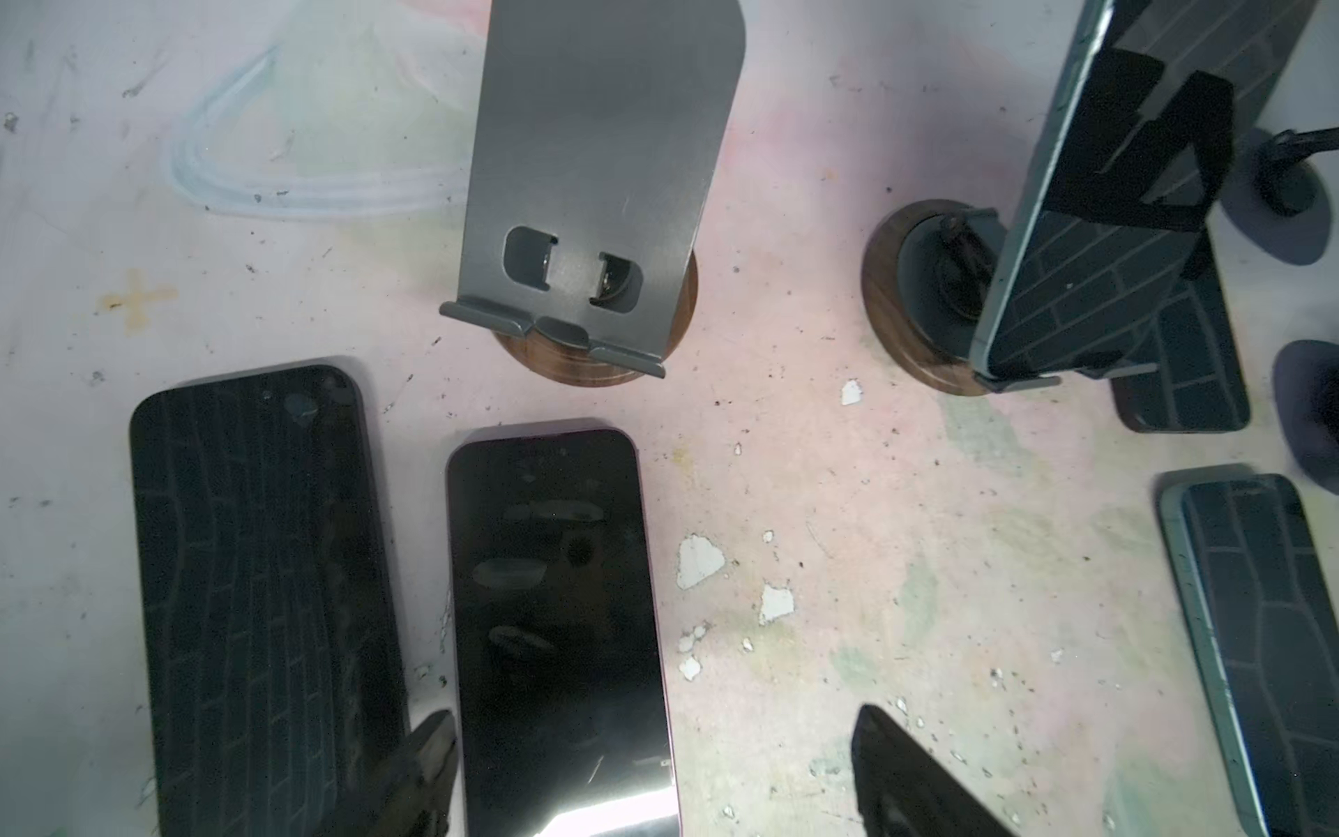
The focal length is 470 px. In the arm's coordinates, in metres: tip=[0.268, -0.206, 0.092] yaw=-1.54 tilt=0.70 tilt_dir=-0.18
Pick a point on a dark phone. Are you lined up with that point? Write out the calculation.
Dark phone: pixel (565, 722)
Where the gripper would land if lowered vertically: (609, 657)
Gap right in the image ≈ -0.015 m
Gap up in the image ≈ -0.020 m
Image right, in the arm's axes = (cos(yaw), sin(yaw)) = (cos(-1.54), sin(-1.54)) = (0.031, -1.000)
Image up, in the arm's axes = (-sin(yaw), cos(yaw)) = (1.000, 0.031)
Move = gap right × image right + gap up × image up = -0.015 × (0.031, -1.000) + (-0.020) × (1.000, 0.031) = (-0.020, 0.014) m
New position = tip + move = (0.268, -0.206) + (-0.020, 0.014) = (0.248, -0.192) m
Length of the move = √((-0.020)² + 0.014²) = 0.024 m
Lined up (within 0.02 m)? 0.024 ≥ 0.02, so no
